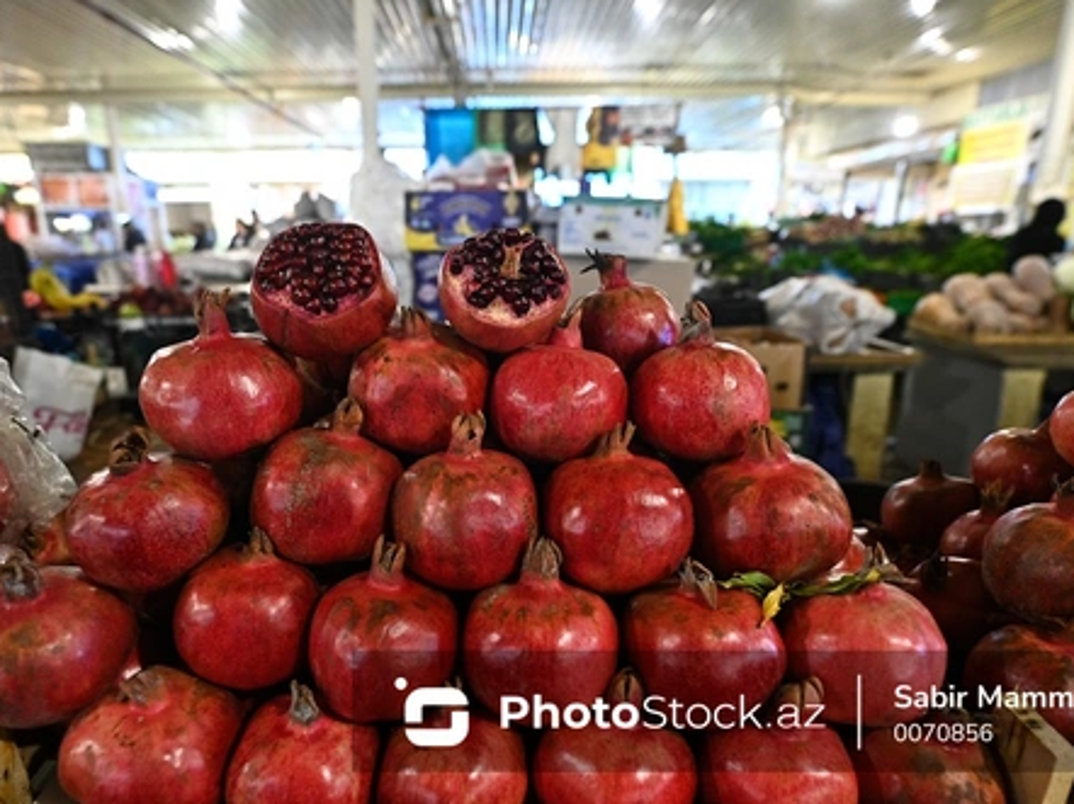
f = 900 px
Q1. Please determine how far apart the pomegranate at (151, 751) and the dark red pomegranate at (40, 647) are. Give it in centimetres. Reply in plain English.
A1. Close to 8 centimetres.

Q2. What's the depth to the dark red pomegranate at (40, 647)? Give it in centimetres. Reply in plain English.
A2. It's roughly 46 centimetres from the lens.

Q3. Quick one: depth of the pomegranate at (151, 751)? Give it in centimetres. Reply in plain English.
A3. Roughly 46 centimetres.

